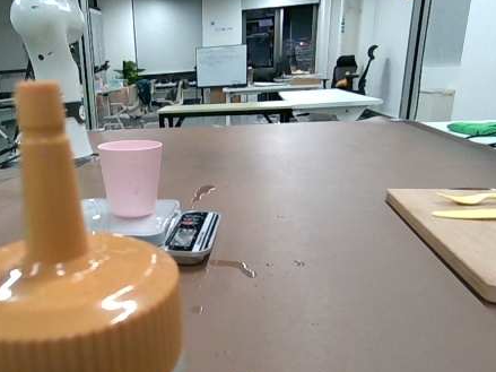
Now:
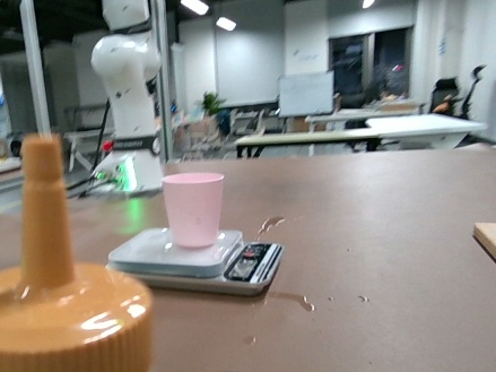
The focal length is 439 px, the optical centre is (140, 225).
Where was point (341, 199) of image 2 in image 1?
[266, 167]
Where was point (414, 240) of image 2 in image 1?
[336, 205]
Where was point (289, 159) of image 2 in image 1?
[212, 129]
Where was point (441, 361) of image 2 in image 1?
[374, 318]
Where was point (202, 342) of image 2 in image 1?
hidden
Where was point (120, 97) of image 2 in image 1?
[42, 60]
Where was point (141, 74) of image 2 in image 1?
[65, 35]
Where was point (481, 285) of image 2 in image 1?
[398, 246]
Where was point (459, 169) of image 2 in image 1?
[365, 139]
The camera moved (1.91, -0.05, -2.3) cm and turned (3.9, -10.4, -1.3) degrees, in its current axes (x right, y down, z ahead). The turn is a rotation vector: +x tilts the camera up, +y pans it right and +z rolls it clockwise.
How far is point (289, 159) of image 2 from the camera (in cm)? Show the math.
Same point in image 1: (212, 129)
Lens distortion: small
With the camera's turn undone = (212, 129) rotated by (-3.9, 10.4, 1.3) degrees = (298, 159)
Disparity in x = 298 - 289 = 9 px, too small to triangulate
Depth by eye ≈ 154.6 cm
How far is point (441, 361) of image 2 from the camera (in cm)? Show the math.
Same point in image 1: (374, 318)
Lens distortion: small
With the camera's turn undone = (374, 318) rotated by (-3.9, 10.4, 1.3) degrees = (492, 371)
Disparity in x = 492 - 441 = 51 px
Pixels from centre = 492 - 140 = 352 px
Depth = (focal length · move right - pixels from centre · move ahead) / disparity = (439 · 1.91 - 352 · (-2.3)) / 51 = (838.49 - (-809.6)) / 51 = 1648.09 / 51 = 32.3 cm
